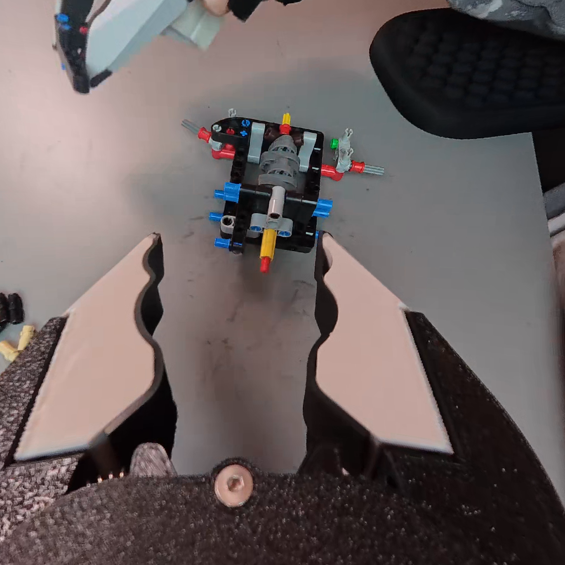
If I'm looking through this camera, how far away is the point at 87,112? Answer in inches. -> The camera sees the point at 87,112 at a depth of 8.2 inches.
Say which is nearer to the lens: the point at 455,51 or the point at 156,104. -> Looking at the point at 455,51 and the point at 156,104, the camera sits closer to the point at 156,104.
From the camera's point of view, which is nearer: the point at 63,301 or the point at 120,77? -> Of the point at 63,301 and the point at 120,77, nearest the camera position is the point at 63,301.
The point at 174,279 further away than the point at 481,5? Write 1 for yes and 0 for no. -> 0
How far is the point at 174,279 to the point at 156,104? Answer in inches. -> Taking depth into account, the point at 174,279 and the point at 156,104 are 5.3 inches apart.
